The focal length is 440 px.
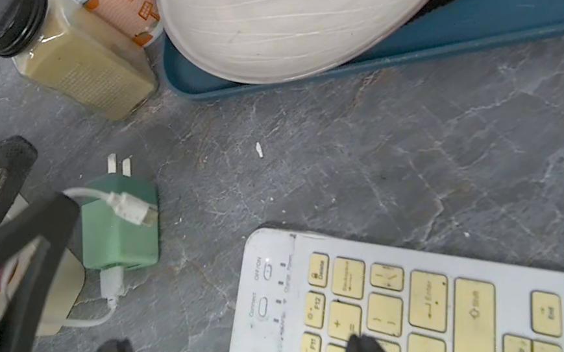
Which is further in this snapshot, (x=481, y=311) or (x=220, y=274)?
(x=220, y=274)

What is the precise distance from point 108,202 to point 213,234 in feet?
0.198

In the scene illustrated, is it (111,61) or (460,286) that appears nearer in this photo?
(460,286)

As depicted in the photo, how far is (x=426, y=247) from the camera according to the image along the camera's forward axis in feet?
0.678

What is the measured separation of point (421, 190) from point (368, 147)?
0.031m

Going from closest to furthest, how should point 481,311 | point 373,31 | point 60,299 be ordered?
point 481,311, point 373,31, point 60,299

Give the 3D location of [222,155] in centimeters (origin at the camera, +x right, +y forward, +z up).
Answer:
(-3.7, 25.9, 1.2)

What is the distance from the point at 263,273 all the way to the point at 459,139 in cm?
11.1

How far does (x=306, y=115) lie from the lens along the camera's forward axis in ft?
0.795

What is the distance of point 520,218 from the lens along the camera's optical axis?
19.5 centimetres

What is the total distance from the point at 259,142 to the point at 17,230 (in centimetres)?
13.4

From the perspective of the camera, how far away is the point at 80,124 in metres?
0.317

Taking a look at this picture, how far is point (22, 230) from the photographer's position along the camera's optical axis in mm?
151

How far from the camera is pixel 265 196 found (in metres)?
0.242

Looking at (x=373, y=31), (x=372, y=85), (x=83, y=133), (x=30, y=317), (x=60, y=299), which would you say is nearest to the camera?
(x=30, y=317)

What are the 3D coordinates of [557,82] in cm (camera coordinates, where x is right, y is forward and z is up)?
(11.8, 19.8, 3.9)

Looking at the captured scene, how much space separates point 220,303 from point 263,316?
2.9 centimetres

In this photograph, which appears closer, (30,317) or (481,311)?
(30,317)

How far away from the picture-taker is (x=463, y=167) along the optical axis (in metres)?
0.206

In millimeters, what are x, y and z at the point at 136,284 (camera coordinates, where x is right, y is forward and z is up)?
(-88, 263, -59)

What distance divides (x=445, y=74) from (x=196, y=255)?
0.159 m

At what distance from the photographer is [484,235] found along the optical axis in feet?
0.652

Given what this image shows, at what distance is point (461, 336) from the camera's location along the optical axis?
19.1cm
